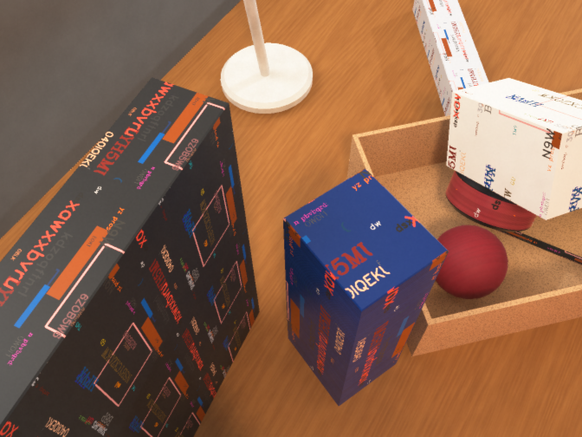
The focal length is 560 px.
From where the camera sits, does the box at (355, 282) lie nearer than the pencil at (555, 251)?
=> Yes
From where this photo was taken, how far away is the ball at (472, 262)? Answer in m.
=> 0.480
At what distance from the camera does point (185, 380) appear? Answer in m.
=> 0.392
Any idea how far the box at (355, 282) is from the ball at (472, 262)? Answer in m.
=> 0.203
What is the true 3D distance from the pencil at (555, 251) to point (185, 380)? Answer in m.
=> 0.373
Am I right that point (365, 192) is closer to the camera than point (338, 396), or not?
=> Yes
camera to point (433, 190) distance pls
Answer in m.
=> 0.596
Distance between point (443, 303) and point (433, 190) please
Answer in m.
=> 0.129
